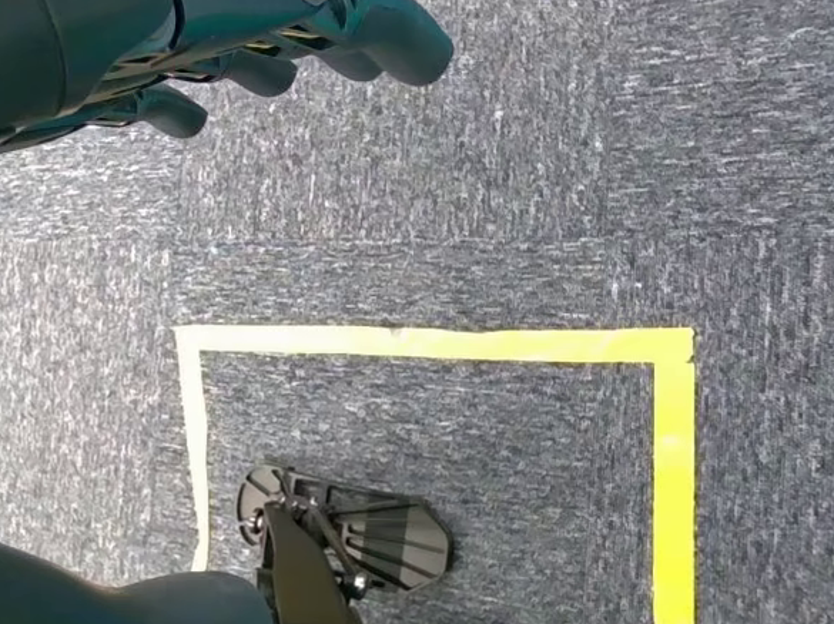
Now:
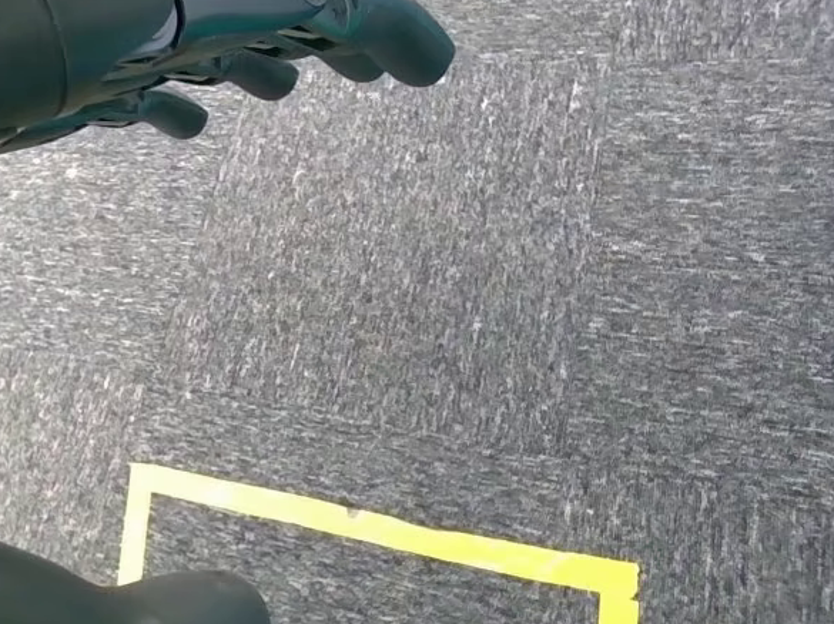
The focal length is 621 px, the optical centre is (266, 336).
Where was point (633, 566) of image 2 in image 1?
[687, 330]
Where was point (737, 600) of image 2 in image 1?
[799, 343]
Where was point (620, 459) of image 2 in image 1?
[668, 225]
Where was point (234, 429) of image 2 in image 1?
[266, 274]
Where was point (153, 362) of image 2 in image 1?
[172, 225]
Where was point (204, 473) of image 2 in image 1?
[245, 323]
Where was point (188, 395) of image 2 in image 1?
[214, 250]
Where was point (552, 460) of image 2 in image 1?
[594, 241]
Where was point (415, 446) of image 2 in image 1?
[449, 255]
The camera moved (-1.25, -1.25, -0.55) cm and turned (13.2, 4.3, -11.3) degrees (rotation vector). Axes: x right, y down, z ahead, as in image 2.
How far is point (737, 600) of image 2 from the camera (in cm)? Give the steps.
Same point in image 1: (799, 343)
Lens distortion: too large to triangulate
Estimated depth ≈ 35.3 cm
